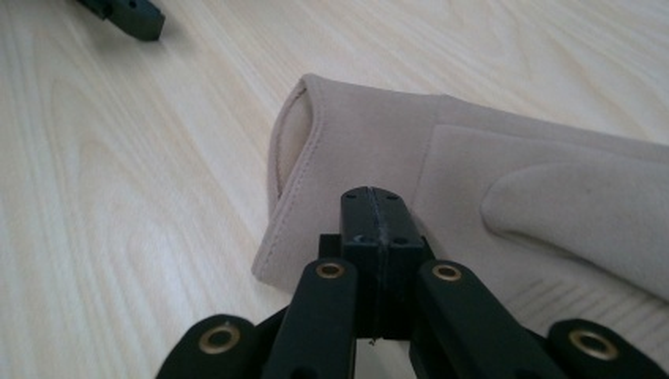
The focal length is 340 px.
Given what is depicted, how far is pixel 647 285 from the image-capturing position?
85 millimetres

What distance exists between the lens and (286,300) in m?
0.093

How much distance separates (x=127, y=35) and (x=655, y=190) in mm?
221

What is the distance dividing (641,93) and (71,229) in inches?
8.96

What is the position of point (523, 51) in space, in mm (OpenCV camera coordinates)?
(82, -60, 148)

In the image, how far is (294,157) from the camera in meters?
0.120

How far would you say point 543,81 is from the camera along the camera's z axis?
5.55 inches

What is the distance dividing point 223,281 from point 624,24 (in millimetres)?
198

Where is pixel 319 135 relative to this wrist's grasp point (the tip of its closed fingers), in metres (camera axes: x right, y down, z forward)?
(-0.014, -0.025, 0.006)

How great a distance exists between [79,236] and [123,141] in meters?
0.042

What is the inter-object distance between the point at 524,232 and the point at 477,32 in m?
0.103

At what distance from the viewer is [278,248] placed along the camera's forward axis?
0.096m

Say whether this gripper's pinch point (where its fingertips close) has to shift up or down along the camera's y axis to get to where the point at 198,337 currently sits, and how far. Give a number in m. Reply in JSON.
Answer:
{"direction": "down", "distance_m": 0.018}

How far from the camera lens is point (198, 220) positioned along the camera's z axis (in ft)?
0.414

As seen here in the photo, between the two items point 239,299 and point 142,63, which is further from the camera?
point 142,63

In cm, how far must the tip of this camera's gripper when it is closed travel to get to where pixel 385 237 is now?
3.7

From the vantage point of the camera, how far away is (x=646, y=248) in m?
0.087

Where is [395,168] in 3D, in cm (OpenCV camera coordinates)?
(2.0, -0.7, 11.2)

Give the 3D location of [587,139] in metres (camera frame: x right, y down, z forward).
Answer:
(0.087, -0.017, 0.117)

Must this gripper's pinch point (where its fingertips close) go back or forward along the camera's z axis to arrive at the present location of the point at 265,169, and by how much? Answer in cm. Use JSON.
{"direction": "forward", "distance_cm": 2.0}

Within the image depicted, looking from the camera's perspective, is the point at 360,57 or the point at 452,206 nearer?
the point at 452,206

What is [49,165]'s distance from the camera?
0.467 ft

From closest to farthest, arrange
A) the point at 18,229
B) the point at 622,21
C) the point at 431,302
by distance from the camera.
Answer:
the point at 431,302 → the point at 18,229 → the point at 622,21

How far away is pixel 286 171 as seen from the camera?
0.118 m

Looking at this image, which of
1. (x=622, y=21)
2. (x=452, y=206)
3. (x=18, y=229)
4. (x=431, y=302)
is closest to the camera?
(x=431, y=302)

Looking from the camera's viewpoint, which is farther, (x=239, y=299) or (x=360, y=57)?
(x=360, y=57)

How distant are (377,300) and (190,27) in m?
0.163
